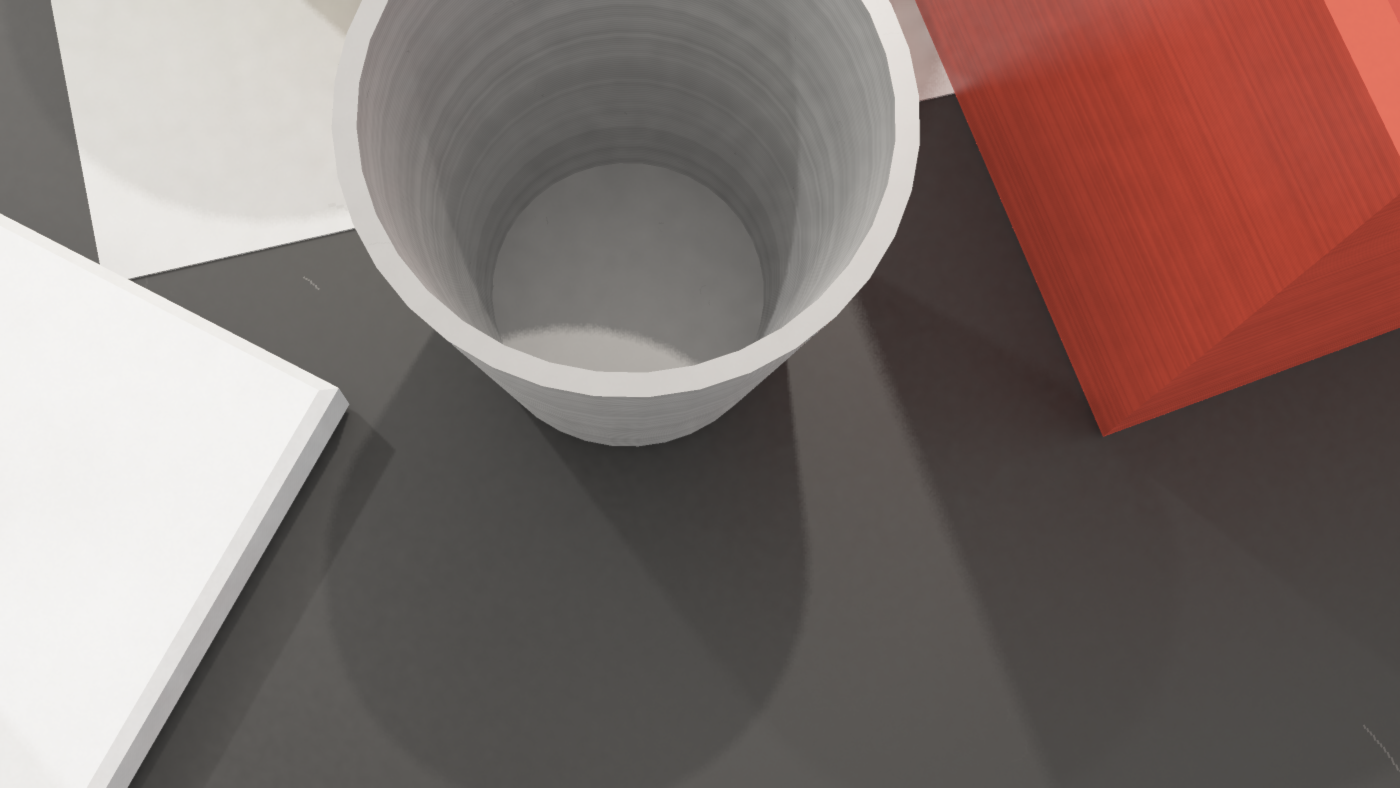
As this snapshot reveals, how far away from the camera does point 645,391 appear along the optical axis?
211 mm

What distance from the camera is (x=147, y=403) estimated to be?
275 mm

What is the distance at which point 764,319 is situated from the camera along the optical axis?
289 mm

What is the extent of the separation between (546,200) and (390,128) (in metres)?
0.065

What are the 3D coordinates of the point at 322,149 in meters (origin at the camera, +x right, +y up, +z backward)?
(-0.064, 0.041, -0.301)

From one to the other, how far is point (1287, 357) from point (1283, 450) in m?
0.020

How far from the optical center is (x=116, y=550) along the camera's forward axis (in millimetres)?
270

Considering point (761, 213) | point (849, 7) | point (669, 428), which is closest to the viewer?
point (849, 7)

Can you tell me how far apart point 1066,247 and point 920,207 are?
0.104 feet

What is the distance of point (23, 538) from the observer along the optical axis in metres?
0.269

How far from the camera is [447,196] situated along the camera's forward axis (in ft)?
0.857

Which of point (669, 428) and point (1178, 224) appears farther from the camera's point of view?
point (669, 428)

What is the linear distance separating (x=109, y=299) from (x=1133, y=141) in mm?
157

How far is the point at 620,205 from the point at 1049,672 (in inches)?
4.06

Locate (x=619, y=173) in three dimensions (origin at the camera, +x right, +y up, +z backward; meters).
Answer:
(-0.013, 0.037, -0.298)

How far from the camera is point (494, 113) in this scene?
0.871ft

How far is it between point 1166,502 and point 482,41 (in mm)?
134

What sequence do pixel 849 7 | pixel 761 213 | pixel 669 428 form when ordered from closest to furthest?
pixel 849 7 → pixel 669 428 → pixel 761 213

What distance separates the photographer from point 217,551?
27.0 centimetres

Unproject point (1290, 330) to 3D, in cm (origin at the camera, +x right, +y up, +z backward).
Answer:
(8.3, 0.9, -25.2)

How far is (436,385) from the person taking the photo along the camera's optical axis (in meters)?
0.293

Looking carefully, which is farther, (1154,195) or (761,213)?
(761,213)
